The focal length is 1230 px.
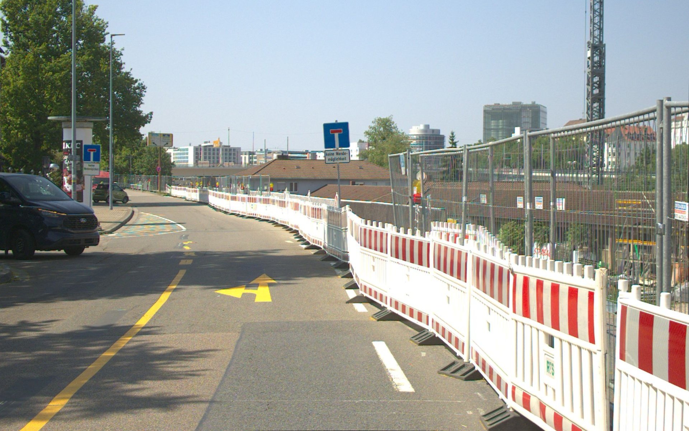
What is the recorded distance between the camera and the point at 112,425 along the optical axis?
8070 millimetres

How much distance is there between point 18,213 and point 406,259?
15358 mm

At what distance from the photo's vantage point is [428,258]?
502 inches

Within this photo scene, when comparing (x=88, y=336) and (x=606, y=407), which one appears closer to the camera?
(x=606, y=407)

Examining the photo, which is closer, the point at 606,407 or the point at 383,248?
the point at 606,407

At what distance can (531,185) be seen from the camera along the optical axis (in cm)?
1006

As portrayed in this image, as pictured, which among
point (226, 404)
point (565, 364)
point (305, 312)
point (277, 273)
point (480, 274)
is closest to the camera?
point (565, 364)

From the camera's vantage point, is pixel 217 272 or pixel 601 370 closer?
pixel 601 370

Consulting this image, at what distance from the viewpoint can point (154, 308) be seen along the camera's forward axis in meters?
16.4

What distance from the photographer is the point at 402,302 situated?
14206 millimetres

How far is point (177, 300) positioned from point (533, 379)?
10614 mm

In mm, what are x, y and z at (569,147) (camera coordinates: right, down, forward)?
(1658, -461, 8970)

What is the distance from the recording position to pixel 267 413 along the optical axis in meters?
8.47

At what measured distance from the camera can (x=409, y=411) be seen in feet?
28.6

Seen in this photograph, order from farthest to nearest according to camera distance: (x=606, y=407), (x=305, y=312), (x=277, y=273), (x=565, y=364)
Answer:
(x=277, y=273) > (x=305, y=312) > (x=565, y=364) > (x=606, y=407)

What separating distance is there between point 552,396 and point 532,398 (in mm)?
391

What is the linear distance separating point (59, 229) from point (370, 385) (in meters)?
18.3

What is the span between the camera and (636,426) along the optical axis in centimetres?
549

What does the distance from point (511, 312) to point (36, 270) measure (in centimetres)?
1740

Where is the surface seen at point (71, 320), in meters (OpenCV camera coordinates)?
(-3.37, 1.35, 15.31)

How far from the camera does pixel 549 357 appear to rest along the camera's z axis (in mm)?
7146

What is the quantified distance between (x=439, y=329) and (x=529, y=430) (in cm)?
461

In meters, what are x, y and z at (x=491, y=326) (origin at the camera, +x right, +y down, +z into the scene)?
(1.14, 0.87, 9.38)
